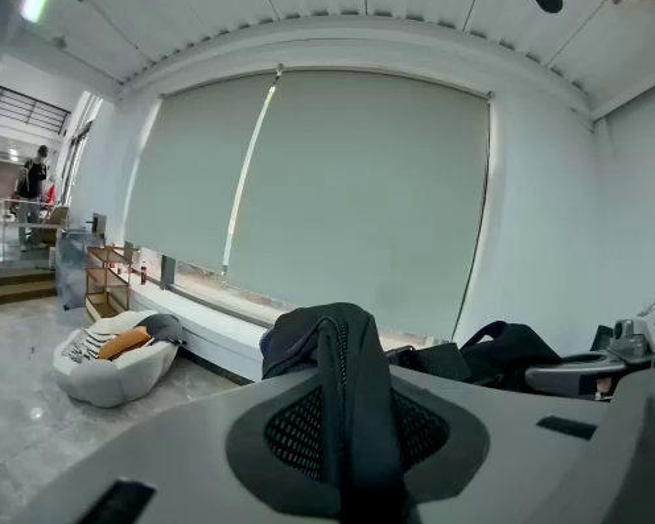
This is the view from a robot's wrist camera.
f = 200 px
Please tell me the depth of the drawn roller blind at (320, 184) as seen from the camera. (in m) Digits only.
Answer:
1.323
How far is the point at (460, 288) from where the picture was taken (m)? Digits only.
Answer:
1.142
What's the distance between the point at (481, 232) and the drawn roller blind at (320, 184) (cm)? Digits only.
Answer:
115.0
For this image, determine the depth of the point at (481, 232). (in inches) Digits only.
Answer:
43.5
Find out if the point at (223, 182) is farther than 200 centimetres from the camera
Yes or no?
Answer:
no
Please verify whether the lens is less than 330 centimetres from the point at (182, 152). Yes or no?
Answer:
yes
